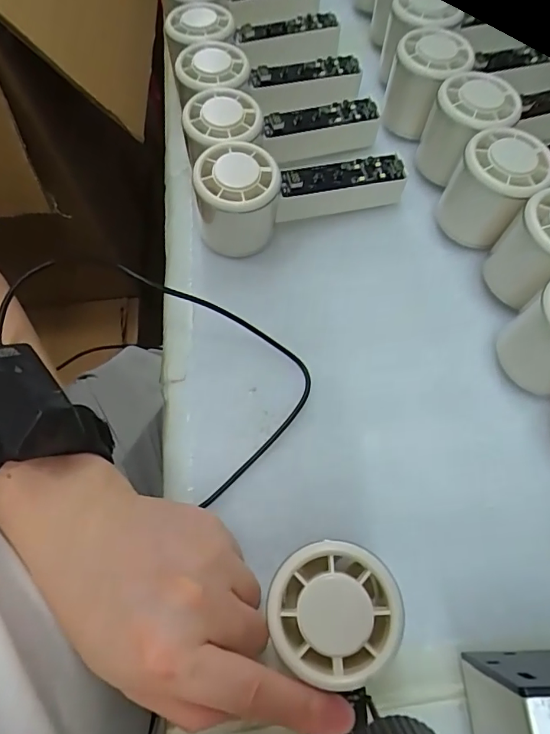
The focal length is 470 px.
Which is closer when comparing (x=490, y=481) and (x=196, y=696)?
(x=196, y=696)

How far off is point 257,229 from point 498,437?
0.226m

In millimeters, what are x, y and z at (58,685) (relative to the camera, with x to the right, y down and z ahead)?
(-102, 150, 220)

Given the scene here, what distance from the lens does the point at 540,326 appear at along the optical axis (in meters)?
0.261

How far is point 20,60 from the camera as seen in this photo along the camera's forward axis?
1.343 ft

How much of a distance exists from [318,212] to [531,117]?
0.167 m

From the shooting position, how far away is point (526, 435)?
28.5cm

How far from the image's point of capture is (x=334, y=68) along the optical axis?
383 mm

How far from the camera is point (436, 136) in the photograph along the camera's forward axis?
0.350m

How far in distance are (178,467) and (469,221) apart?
0.255 meters

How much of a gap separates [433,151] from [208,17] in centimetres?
20.4

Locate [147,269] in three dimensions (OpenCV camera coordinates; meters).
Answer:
(-0.188, -0.143, 0.699)

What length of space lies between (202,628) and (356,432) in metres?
0.146

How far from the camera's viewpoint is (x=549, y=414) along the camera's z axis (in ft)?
0.943

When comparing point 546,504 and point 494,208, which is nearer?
point 546,504

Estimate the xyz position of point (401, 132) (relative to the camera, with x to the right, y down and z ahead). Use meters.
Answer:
(0.102, -0.189, 0.386)

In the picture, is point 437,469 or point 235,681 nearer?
point 235,681

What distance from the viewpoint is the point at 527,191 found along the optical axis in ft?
0.949

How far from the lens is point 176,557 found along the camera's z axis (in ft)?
0.669

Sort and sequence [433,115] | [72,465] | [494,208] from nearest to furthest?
[72,465] < [494,208] < [433,115]

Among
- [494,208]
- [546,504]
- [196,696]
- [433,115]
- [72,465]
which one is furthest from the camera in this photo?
[433,115]

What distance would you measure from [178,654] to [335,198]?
291mm

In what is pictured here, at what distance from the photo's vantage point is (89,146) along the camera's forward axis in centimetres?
49.4
